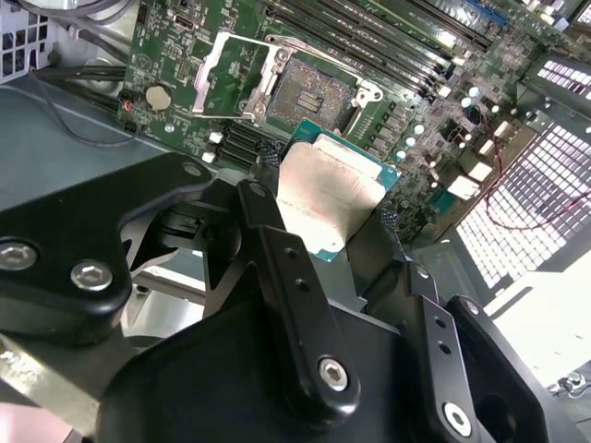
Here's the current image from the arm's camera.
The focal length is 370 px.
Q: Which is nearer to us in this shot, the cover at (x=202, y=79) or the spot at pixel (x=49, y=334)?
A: spot at pixel (x=49, y=334)
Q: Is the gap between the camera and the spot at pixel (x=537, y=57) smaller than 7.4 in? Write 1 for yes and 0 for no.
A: 0
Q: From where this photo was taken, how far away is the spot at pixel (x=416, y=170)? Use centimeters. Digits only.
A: 33.5
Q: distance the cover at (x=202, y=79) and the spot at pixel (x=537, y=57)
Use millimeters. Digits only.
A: 249
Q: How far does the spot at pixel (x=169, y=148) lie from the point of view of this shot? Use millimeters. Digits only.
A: 327
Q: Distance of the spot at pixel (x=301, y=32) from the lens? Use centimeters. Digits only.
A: 26.9
